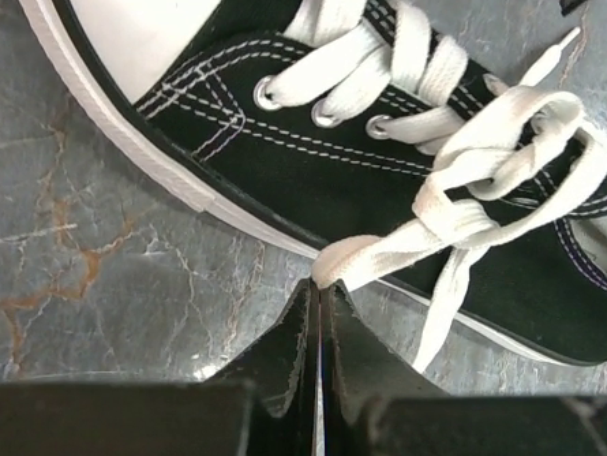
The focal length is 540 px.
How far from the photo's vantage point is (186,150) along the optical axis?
0.145 m

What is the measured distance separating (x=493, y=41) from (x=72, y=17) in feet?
0.517

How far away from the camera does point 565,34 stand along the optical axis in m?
0.224

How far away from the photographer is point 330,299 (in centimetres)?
12.6

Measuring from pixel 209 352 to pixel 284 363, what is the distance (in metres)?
0.101

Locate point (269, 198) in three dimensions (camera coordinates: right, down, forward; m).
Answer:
(-0.010, -0.008, 0.155)

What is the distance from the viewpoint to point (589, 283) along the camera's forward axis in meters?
0.179

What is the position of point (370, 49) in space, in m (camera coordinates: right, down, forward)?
(0.017, -0.045, 0.135)

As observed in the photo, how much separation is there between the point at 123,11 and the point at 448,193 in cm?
9.5

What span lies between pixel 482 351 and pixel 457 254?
0.242 ft

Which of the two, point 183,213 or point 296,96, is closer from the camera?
point 296,96

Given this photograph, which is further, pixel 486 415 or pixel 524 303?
pixel 524 303

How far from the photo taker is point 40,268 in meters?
0.163

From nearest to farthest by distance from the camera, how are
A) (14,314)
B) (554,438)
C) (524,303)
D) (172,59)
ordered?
(554,438), (172,59), (14,314), (524,303)

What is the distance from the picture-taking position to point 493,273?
0.179 m

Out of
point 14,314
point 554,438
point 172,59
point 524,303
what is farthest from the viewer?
point 524,303

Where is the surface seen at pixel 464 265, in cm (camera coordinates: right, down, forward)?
(5.1, 1.2, 16.8)

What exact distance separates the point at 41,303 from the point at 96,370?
0.027m

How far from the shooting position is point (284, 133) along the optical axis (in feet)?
0.483

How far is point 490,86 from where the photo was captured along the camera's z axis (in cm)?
13.6

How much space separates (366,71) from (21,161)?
103 millimetres

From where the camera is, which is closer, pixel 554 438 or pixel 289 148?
pixel 554 438

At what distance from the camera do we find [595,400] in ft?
0.107
